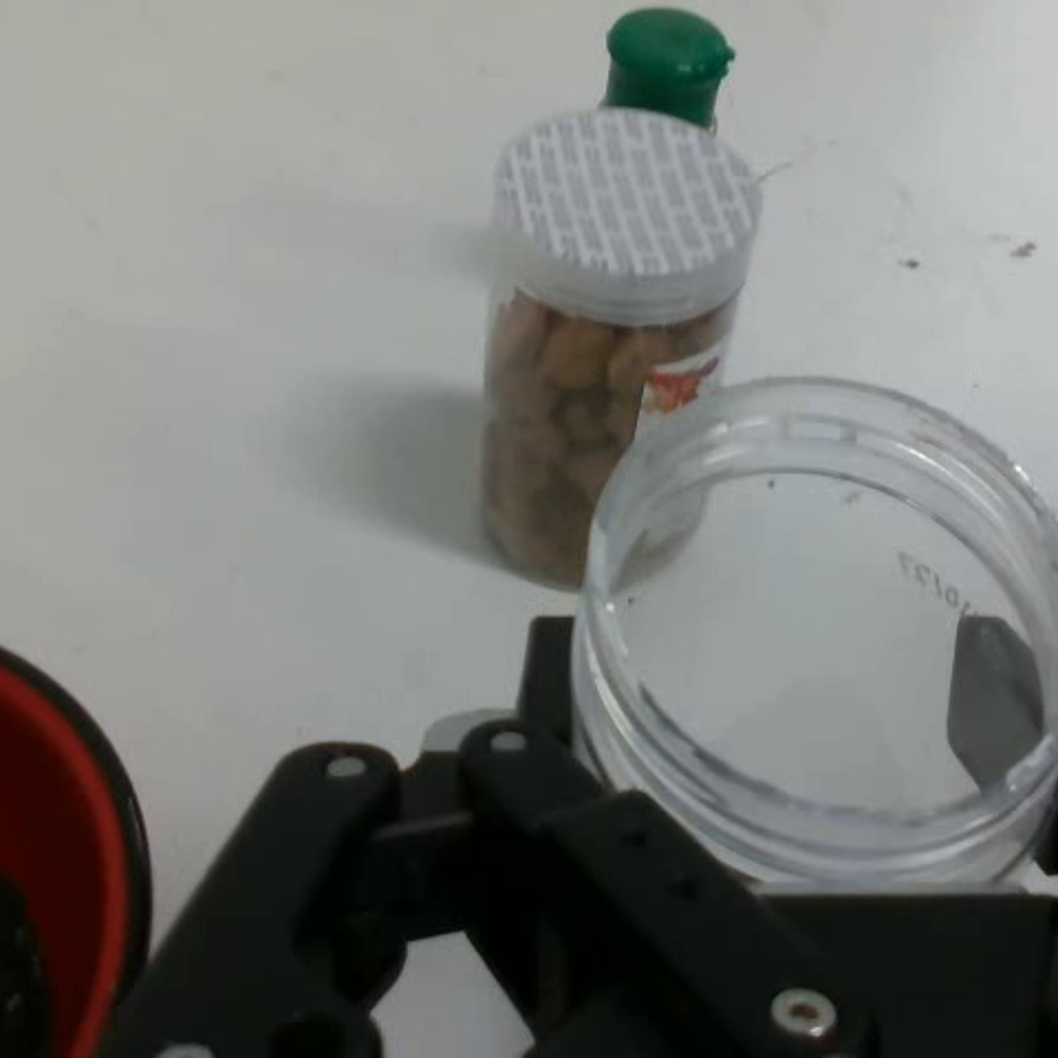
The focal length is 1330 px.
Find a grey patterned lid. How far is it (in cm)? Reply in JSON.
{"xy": [624, 208], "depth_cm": 31.4}
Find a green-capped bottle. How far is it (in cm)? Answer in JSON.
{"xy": [668, 54], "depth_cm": 39.4}
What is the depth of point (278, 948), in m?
0.11
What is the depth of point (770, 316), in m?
0.48
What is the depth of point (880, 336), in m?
0.48
